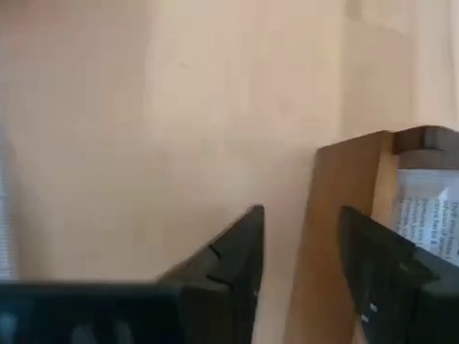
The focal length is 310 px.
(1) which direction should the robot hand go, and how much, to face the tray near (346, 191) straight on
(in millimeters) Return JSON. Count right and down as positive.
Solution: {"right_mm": 19, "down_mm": -8}
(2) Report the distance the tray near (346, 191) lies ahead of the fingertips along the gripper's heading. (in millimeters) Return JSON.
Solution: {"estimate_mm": 11}
